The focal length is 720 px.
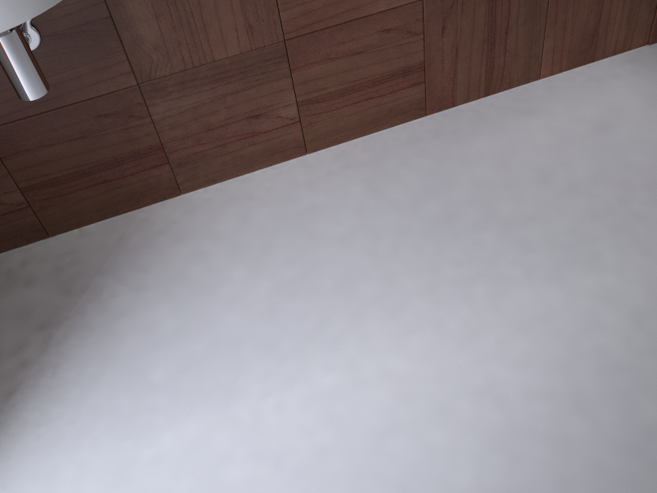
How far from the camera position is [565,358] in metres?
1.31

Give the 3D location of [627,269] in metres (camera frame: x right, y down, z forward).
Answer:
(0.60, 0.05, 1.42)

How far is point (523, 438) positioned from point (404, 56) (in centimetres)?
90

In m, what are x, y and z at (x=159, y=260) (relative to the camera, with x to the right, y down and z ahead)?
(-0.37, 0.03, 1.60)

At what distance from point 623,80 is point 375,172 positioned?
69 centimetres

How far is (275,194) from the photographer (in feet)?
5.55

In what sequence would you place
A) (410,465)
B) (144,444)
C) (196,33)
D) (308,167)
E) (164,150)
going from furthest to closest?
(308,167), (164,150), (196,33), (144,444), (410,465)

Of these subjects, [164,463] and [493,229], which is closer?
[164,463]

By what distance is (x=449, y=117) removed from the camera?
5.89 feet

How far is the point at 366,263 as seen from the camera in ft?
4.98

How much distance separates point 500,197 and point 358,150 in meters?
0.37

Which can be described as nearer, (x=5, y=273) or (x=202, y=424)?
(x=202, y=424)

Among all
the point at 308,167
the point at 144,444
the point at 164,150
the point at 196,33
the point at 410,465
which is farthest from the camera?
the point at 308,167

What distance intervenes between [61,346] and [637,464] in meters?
1.11

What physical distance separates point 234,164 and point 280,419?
0.67 metres

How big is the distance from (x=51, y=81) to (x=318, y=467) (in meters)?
0.89

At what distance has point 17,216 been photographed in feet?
5.32

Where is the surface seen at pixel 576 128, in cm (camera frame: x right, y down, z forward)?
(59, -28, 171)

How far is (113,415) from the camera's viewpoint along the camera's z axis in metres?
1.35

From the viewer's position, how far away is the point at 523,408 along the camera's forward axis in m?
1.25

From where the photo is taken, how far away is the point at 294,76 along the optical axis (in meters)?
1.60

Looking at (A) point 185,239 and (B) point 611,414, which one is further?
(A) point 185,239

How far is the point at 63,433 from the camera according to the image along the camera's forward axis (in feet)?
4.40
